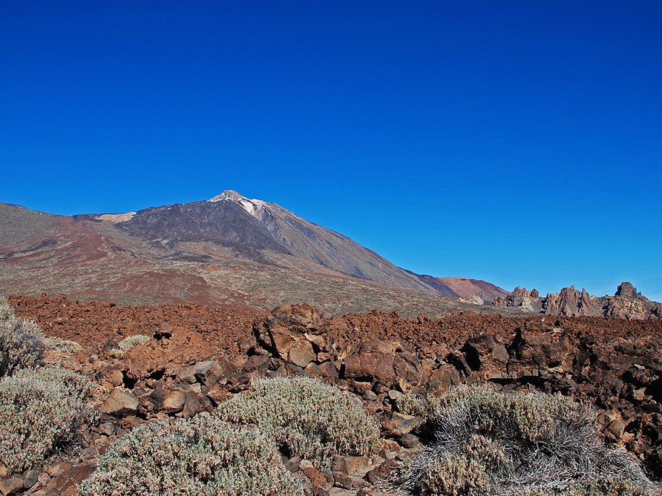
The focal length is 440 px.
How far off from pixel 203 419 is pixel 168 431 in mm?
347

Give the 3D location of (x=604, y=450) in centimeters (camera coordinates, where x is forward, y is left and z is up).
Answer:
(374, -232, -173)

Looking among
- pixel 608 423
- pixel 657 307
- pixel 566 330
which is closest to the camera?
pixel 608 423

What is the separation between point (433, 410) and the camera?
5079 millimetres

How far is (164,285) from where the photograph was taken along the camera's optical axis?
3502 centimetres

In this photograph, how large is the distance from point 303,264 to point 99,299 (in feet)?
155

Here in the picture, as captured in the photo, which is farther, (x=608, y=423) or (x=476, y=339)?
(x=476, y=339)

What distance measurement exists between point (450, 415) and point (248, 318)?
20.1 ft

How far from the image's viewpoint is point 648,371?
584 centimetres

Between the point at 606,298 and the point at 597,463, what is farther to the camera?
the point at 606,298

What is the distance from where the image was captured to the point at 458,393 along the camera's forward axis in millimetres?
5292

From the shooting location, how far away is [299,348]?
6734 millimetres

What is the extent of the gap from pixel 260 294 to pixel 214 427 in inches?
1284

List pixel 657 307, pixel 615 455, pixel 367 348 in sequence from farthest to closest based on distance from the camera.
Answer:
pixel 657 307
pixel 367 348
pixel 615 455

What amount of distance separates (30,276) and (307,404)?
4362cm

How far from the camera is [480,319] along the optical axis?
10.2 metres

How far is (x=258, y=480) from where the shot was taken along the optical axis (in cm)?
317

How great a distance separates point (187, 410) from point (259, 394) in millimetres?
864

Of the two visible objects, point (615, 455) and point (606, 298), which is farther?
point (606, 298)

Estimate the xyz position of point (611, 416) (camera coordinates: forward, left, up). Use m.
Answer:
(4.89, -3.12, -1.88)

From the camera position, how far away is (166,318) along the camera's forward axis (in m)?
9.35

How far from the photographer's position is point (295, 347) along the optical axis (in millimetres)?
6734

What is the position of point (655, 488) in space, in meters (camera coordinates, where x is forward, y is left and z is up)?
(3.42, -2.52, -1.88)
